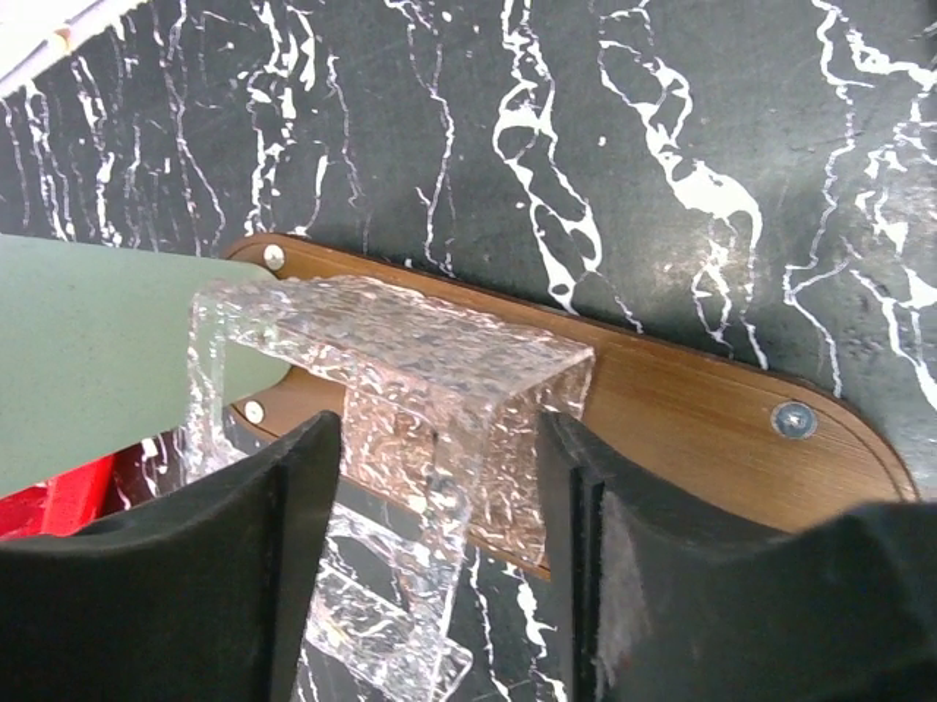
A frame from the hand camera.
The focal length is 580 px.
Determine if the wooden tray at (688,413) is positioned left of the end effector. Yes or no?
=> no
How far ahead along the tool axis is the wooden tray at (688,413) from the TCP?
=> approx. 2.0 centimetres
